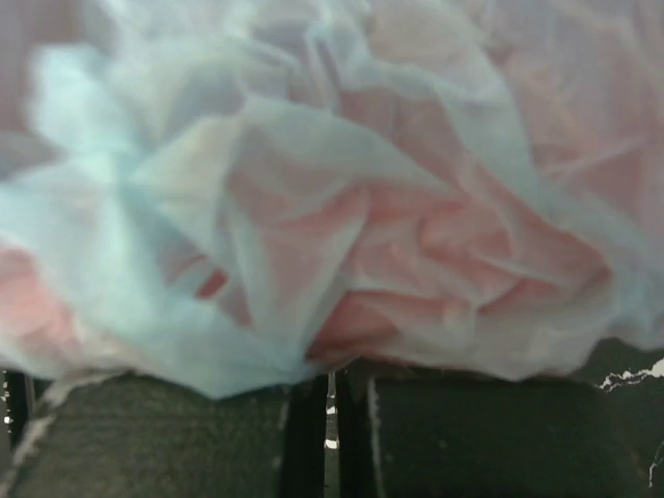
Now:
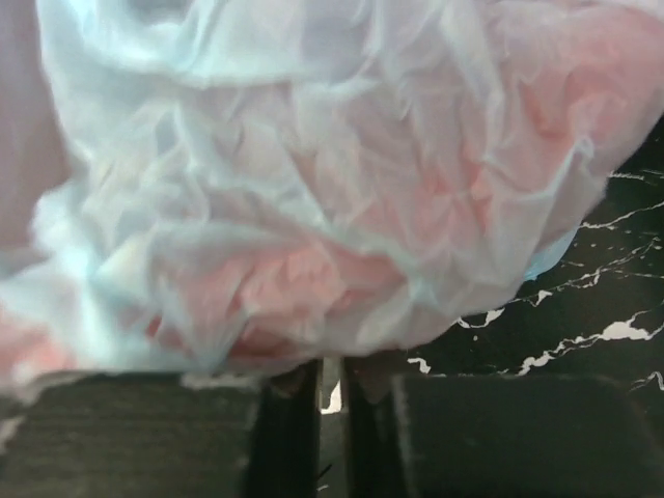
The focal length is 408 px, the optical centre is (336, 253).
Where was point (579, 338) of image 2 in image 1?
[626, 373]
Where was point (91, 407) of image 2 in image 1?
on the gripper
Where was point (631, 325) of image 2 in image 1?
out of view
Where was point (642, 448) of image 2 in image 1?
on the gripper
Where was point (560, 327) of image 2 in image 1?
[606, 360]
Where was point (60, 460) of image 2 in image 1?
on the gripper
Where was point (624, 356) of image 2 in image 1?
out of view
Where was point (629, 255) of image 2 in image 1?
out of view
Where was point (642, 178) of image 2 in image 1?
out of view
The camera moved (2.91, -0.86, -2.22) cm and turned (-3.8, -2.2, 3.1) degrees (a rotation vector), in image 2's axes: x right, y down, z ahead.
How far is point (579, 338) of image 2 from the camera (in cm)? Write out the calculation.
Same point in image 1: (626, 373)
Lens distortion: small
Without the rotation = (626, 373) rotated by (3.8, 2.2, -3.1) degrees = (651, 331)
Disparity in x = 651 - 579 = 72 px
Pixels from centre = 651 - 336 = 315 px
Depth = (focal length * move right - pixels from centre * move ahead) / disparity = (408 * 2.91 - 315 * (-2.22)) / 72 = (1187.28 - (-699.3)) / 72 = 1886.58 / 72 = 26.2 cm
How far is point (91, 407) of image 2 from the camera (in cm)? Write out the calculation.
Same point in image 1: it moves with the camera, so can't triangulate
Estimated depth: about 3.2 cm
